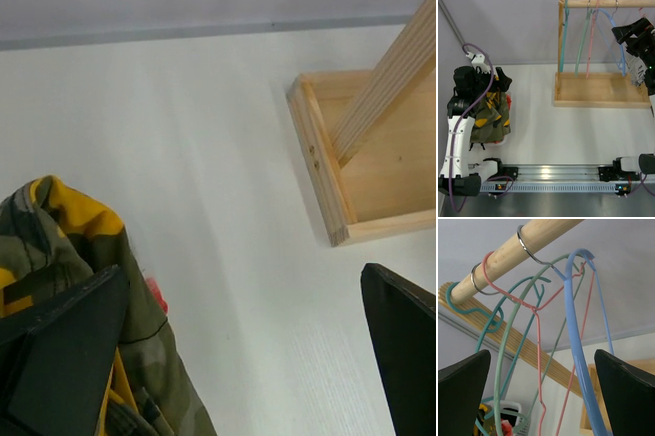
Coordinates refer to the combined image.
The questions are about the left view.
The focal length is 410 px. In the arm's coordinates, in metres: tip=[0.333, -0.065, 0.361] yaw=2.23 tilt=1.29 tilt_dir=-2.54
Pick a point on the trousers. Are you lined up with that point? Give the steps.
Trousers: at (57, 248)
Going straight down, the gripper lands at: (183, 360)
Offset right in the picture ≈ -0.077 m
Offset up in the picture ≈ 0.020 m
Picture right, in the arm's axes = (cos(yaw), sin(yaw)) = (cos(2.23), sin(2.23)) = (-0.612, 0.790)
Picture up, in the arm's axes = (-sin(yaw), cos(yaw)) = (-0.790, -0.612)
Move = offset right · picture right + offset up · picture up = -0.077 · (-0.612, 0.790) + 0.020 · (-0.790, -0.612) = (0.031, -0.073) m
Goal = tip + move = (0.333, -0.065) + (0.031, -0.073) = (0.364, -0.138) m
Length of the move = √(0.031² + (-0.073)²) = 0.079 m
Lined up (within 0.02 m)? 0.079 ≥ 0.02, so no
